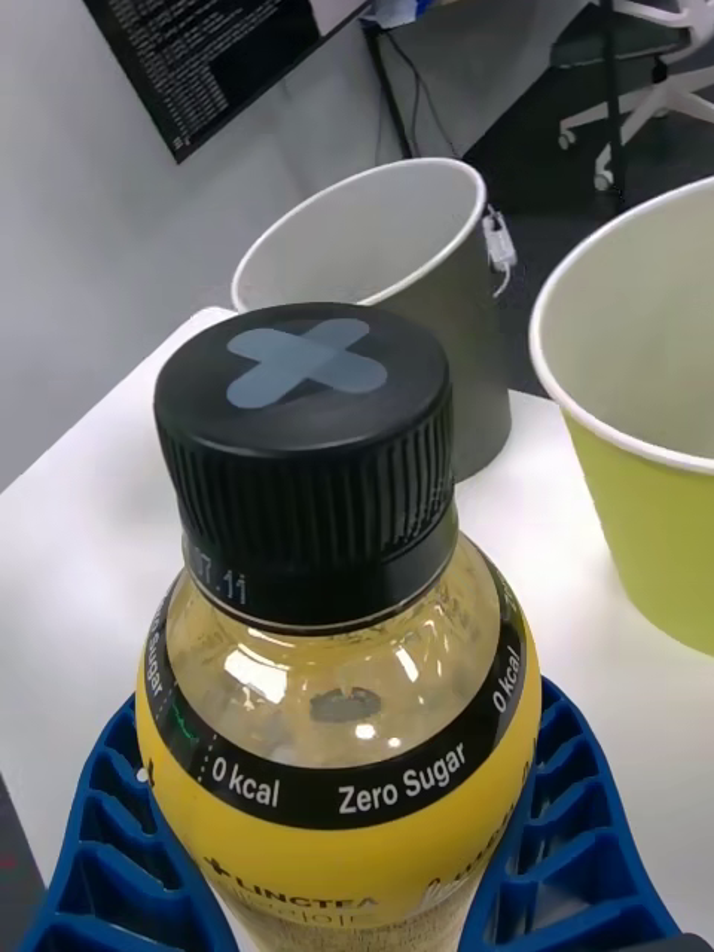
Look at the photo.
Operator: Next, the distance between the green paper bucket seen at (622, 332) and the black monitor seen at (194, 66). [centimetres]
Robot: approx 149.2 cm
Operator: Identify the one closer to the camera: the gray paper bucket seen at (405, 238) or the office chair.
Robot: Going with the gray paper bucket.
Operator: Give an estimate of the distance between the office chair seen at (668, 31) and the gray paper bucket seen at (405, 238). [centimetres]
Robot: Best guess: 199.7 cm.
